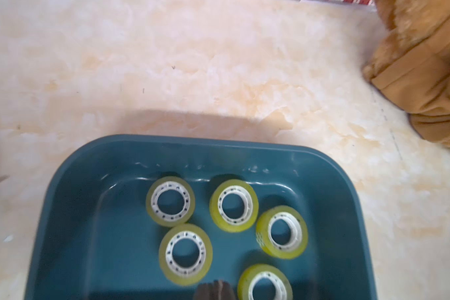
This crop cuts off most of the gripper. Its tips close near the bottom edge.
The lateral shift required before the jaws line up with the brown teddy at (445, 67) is 25.3 centimetres to the right.
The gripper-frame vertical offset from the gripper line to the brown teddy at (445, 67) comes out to 7.1 centimetres up.
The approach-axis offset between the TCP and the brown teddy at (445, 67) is 19.9 centimetres.
